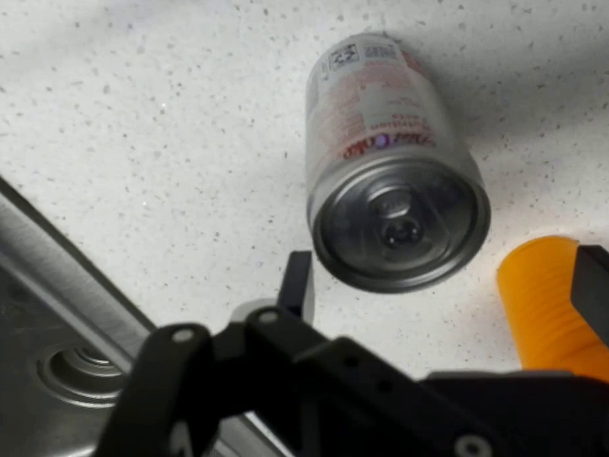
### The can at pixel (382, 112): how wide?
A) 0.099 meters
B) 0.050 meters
B) 0.050 meters

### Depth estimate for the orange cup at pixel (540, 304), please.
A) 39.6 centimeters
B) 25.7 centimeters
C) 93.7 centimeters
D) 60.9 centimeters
B) 25.7 centimeters

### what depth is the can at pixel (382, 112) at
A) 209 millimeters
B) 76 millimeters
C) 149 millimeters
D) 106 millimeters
C) 149 millimeters

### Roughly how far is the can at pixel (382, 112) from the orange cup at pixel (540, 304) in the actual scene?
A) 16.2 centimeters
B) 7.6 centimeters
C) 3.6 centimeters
A) 16.2 centimeters

